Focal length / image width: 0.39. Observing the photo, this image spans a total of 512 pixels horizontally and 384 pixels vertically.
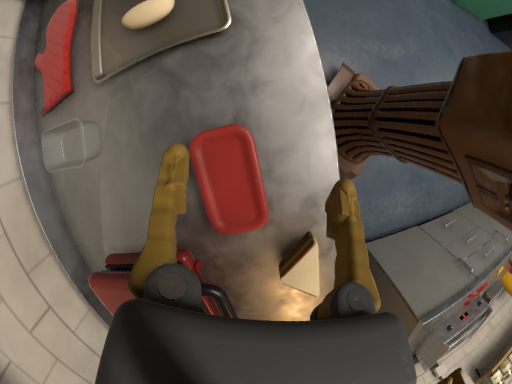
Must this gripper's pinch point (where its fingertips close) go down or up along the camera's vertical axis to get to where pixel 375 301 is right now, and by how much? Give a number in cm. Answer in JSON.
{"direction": "down", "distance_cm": 5.5}

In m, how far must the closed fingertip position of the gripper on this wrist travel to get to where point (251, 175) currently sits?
0.155

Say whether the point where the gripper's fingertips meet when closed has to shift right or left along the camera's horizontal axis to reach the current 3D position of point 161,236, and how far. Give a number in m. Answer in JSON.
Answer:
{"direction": "left", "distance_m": 0.040}

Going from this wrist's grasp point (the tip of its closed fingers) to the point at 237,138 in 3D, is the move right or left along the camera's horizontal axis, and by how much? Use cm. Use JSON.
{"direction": "left", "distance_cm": 3.1}

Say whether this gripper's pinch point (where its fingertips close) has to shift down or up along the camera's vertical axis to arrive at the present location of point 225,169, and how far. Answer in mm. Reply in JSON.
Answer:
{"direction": "up", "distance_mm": 23}

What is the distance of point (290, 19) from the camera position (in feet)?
0.747

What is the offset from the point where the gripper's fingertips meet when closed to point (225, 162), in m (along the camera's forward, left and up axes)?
(0.149, 0.049, 0.033)

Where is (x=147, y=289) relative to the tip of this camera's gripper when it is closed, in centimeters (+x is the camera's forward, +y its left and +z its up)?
(-8.7, 3.7, -3.9)

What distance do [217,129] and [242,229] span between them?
16.0 cm

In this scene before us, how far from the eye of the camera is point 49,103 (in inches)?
9.00

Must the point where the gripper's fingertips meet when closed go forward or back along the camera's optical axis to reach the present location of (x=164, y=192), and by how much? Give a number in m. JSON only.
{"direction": "back", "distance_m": 0.048}

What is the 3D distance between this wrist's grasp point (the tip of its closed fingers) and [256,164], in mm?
149

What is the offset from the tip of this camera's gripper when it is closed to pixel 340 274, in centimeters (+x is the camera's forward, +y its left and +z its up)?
(-5.3, -3.5, -5.0)

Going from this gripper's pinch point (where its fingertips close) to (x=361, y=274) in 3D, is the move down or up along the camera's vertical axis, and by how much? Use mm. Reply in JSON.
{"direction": "down", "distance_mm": 46}

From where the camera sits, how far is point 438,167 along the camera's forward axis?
1.259ft

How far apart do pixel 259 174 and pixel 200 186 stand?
9.1 centimetres

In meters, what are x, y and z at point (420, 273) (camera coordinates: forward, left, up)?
(0.835, -0.995, -0.493)

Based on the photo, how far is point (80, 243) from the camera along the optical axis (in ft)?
1.221

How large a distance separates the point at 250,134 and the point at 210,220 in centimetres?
14.8

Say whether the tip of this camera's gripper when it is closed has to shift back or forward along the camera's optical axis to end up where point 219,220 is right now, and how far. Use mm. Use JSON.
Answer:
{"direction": "forward", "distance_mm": 180}
